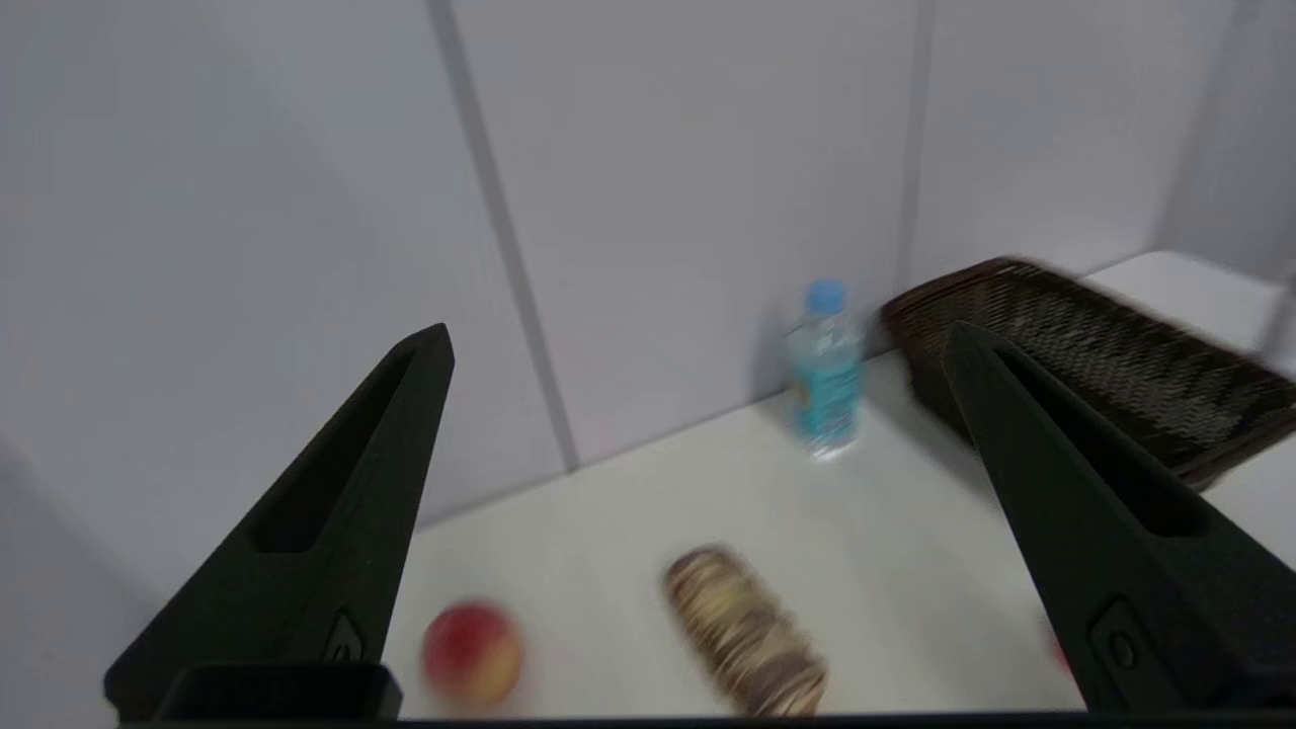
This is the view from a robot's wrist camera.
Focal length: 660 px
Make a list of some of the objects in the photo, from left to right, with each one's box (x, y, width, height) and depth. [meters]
red object: [423, 601, 99, 107]; 0.458 m
brown striped bread roll: [664, 545, 162, 172]; 0.445 m
clear plastic water bottle: [788, 278, 75, 180]; 0.573 m
dark brown wicker basket: [881, 258, 415, 232]; 0.544 m

